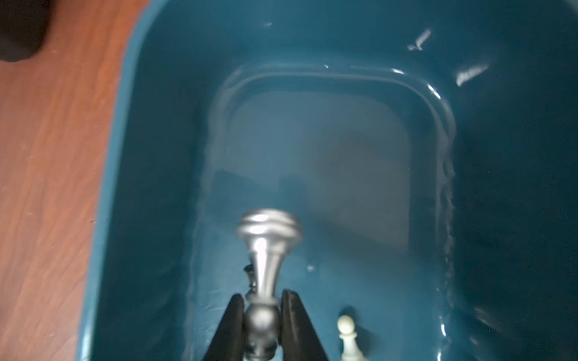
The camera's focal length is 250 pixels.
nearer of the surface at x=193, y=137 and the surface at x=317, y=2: The surface at x=317, y=2
